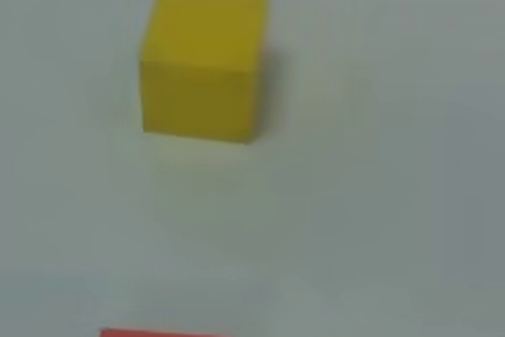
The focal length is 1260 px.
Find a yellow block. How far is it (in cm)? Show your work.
Pixel: (200, 66)
Edges: (142, 54), (259, 67)
Span in the image = √((259 - 142)² + (67 - 54)²) = 118 px
Physical span ≈ 4.1 cm
Distance from the camera = focal length × physical span / span in the image = 1260 × 4.1 / 118 = 43.8 cm
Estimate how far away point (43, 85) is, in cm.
49.0
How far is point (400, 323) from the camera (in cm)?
41.4
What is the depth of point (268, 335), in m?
0.413
